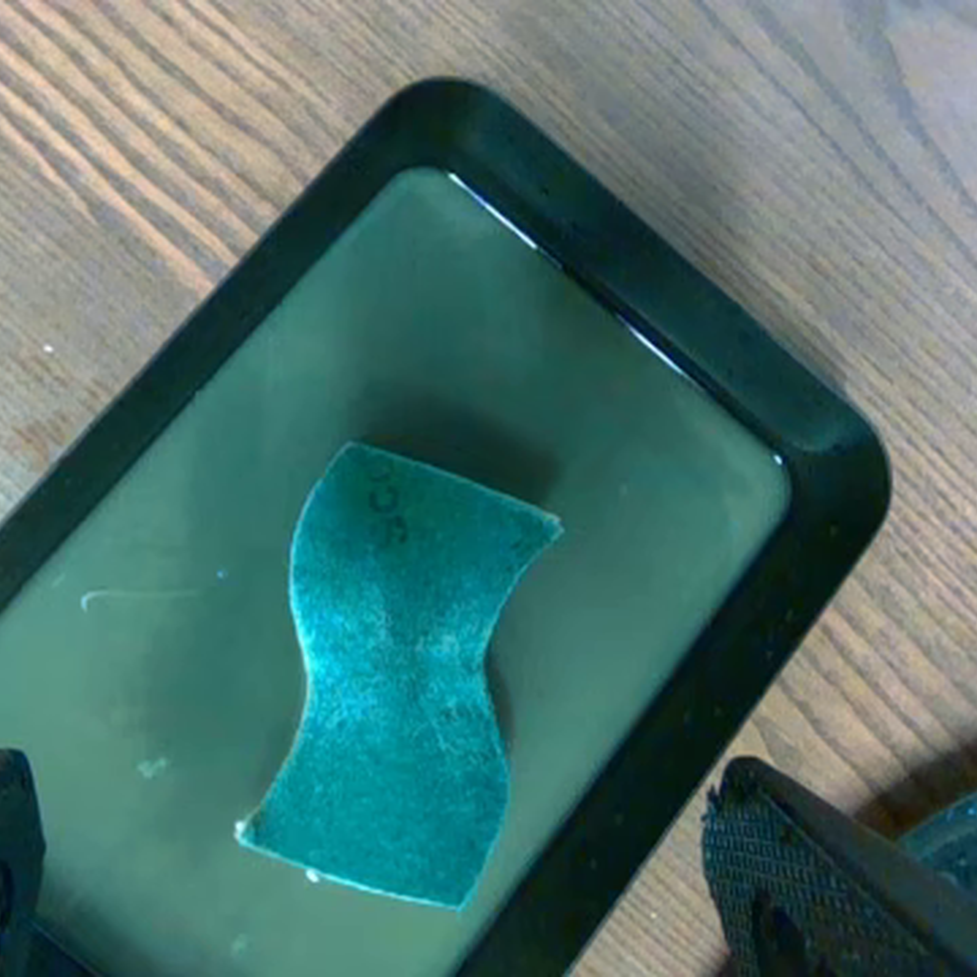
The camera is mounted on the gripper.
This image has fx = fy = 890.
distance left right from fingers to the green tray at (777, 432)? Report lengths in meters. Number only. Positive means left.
-0.132
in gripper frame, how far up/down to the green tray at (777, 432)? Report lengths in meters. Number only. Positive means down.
0.037
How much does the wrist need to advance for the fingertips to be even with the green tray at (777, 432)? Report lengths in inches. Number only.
7.7
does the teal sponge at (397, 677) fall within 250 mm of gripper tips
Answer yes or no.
yes
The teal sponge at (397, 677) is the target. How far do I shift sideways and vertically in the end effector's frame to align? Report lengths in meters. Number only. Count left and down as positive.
-0.007, 0.080
